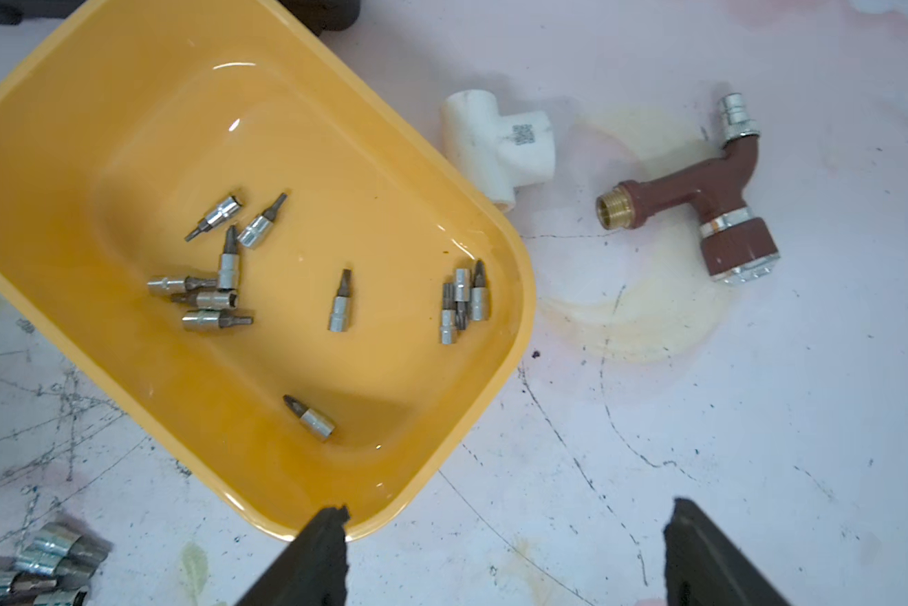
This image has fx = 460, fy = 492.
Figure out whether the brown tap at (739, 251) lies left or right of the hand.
right
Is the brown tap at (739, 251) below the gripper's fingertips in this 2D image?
nope
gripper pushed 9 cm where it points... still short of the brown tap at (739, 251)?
yep
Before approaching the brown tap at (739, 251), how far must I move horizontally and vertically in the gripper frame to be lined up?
13.0 cm to the right and 2.1 cm down
